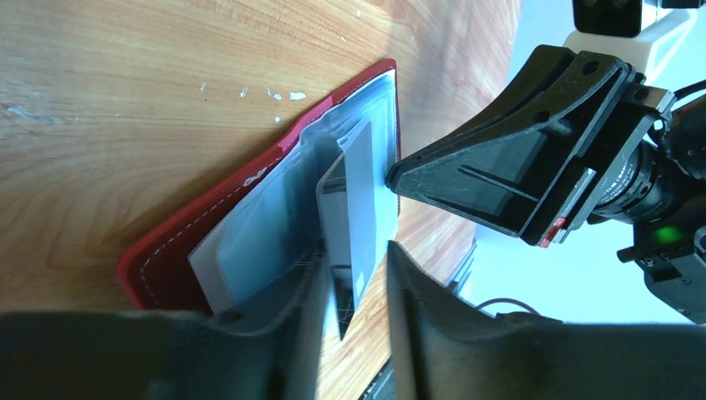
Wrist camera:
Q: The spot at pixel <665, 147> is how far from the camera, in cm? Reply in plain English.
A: That's 21.7 cm.
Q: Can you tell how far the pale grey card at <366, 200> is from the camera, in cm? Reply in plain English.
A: The pale grey card at <366, 200> sits about 15.0 cm away.
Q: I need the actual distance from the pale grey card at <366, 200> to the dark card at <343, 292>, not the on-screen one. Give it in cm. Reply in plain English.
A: approx 3.9 cm
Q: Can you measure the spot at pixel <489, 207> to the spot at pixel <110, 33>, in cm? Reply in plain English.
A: Somewhere around 18.2 cm.
